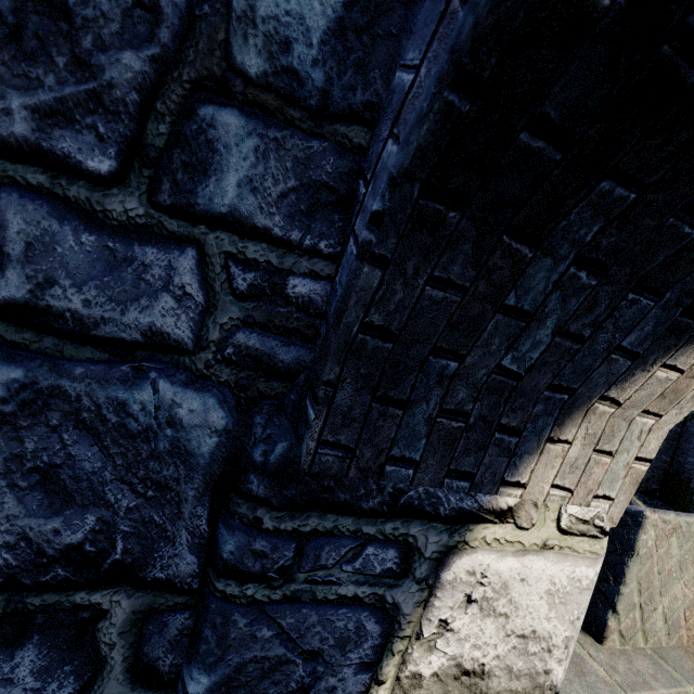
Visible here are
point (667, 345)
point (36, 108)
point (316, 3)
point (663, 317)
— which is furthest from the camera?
point (667, 345)

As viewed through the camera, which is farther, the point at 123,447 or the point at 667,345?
the point at 667,345

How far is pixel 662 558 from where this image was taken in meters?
2.37

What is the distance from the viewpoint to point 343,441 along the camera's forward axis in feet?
3.08

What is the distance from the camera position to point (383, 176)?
69 centimetres

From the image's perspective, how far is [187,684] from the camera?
97 cm

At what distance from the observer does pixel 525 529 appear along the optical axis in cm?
118

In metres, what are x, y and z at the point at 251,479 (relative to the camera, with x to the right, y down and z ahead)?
(-0.26, 0.36, 0.93)

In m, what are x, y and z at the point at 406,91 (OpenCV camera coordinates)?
(0.12, -0.50, 0.68)

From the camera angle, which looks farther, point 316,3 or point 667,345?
point 667,345

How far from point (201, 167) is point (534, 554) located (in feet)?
5.15

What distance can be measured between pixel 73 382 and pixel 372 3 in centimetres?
118

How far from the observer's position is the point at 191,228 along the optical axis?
0.84 meters

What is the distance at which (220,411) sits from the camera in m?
0.93

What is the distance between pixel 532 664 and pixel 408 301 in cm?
146

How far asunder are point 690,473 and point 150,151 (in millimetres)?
22743

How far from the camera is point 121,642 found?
938 millimetres

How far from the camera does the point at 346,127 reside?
0.89m

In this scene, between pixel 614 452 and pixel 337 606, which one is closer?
pixel 337 606

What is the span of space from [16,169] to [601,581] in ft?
11.9

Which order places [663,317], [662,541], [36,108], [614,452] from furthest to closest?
[662,541], [614,452], [663,317], [36,108]

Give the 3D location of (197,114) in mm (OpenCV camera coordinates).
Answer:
(-349, -545, 812)

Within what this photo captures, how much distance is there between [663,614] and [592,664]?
758mm
